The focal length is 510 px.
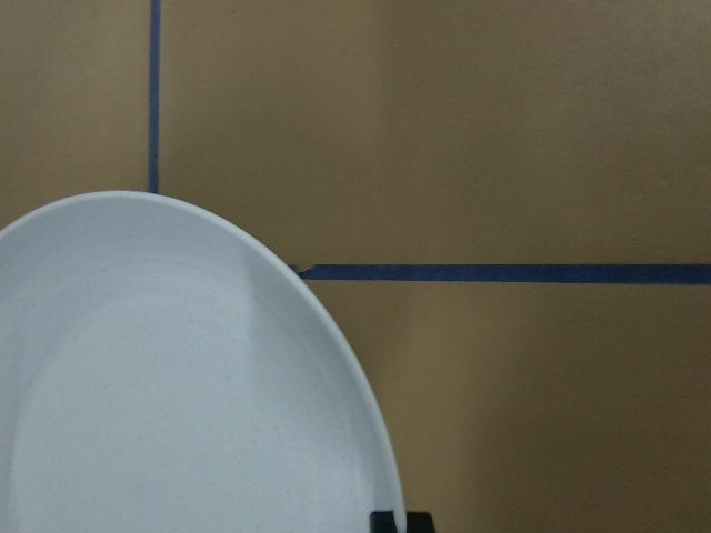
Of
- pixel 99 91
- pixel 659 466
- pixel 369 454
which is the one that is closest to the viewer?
pixel 369 454

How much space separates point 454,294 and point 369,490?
0.152m

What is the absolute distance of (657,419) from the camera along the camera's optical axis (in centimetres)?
25.6

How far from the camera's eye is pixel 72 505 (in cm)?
20.2

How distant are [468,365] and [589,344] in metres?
0.065

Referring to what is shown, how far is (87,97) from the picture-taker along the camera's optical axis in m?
0.424

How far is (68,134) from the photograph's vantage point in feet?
1.418

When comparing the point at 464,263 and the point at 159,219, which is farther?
the point at 464,263

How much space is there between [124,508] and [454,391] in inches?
7.03

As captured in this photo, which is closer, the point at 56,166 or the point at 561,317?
the point at 561,317

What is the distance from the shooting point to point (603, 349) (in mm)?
267

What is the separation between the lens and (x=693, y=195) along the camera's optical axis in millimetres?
254

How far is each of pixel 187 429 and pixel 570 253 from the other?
208 mm

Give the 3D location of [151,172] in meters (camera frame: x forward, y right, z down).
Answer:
(0.394, -0.157, -0.071)

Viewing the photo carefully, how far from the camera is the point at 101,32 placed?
0.420 m

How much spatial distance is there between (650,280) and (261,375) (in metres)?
0.200

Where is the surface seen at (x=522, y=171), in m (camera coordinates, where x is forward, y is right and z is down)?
(0.286, 0.092, -0.052)

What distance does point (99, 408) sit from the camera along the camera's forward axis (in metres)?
0.198

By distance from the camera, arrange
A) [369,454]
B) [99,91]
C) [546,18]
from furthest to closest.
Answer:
[99,91]
[546,18]
[369,454]

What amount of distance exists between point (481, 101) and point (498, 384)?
0.162 meters

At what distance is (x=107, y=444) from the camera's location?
197mm

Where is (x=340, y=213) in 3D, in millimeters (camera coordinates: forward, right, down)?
(329, -11, -33)

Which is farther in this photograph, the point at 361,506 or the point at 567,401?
the point at 567,401
